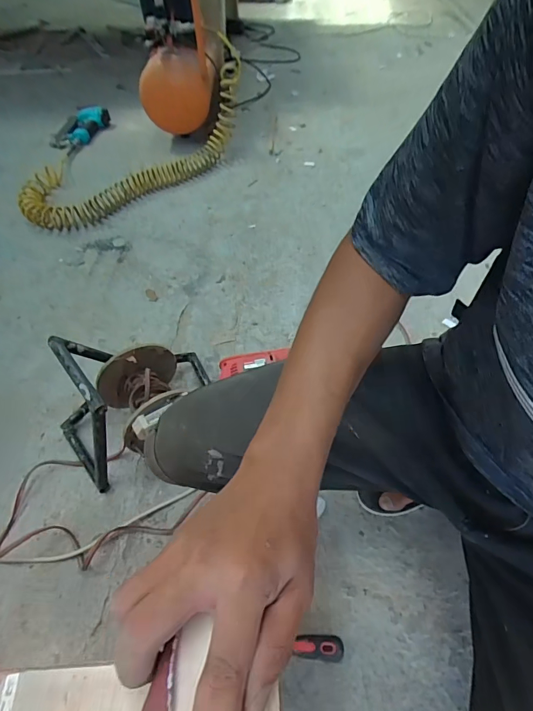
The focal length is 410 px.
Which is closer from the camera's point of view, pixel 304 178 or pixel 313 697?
pixel 313 697

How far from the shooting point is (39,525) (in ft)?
2.216

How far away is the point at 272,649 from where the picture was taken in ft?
0.713

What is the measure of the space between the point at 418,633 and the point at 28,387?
2.695 feet

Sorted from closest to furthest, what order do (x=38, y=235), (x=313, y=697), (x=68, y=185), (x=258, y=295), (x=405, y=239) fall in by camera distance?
(x=405, y=239) → (x=313, y=697) → (x=258, y=295) → (x=38, y=235) → (x=68, y=185)

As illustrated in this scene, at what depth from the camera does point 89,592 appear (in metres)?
0.623

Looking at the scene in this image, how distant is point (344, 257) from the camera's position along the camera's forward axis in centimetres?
36.2

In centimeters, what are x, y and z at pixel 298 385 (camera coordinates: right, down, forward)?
(2.5, 2.3, 31.6)

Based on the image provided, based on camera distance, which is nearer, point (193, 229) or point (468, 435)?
point (468, 435)

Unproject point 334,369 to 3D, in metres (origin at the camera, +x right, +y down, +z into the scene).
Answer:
(0.053, 0.011, 0.317)

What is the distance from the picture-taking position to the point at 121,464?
74.7 centimetres

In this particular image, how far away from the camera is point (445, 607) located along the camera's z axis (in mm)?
603

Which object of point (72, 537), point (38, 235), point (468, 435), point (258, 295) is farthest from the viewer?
point (38, 235)

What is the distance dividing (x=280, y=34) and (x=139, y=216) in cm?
153.0

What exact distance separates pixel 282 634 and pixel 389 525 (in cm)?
51.5

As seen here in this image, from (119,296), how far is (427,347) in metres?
0.770

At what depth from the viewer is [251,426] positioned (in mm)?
458

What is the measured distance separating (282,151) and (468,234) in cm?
129.2

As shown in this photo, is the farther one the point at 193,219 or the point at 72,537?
the point at 193,219

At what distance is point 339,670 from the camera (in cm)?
56.3

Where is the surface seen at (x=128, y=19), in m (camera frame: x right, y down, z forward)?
(-0.700, -1.700, 2.053)

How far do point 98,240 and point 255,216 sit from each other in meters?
0.446

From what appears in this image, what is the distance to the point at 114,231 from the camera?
1.151 meters
